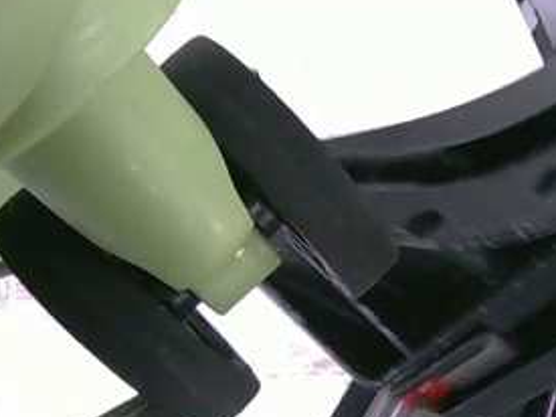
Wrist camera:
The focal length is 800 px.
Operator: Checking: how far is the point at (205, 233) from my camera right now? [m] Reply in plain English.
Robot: The point at (205, 233) lies at roughly 0.127 m from the camera.
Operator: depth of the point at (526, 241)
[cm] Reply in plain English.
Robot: The point at (526, 241) appears at a camera distance of 17.0 cm.
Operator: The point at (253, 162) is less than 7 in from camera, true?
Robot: Yes
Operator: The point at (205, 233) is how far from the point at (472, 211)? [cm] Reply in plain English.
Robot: As the crow flies, the point at (472, 211) to the point at (205, 233) is 7.2 cm.
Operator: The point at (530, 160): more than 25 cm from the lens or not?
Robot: No
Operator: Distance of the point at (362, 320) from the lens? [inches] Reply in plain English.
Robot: Measured from the camera, the point at (362, 320) is 8.6 in away.
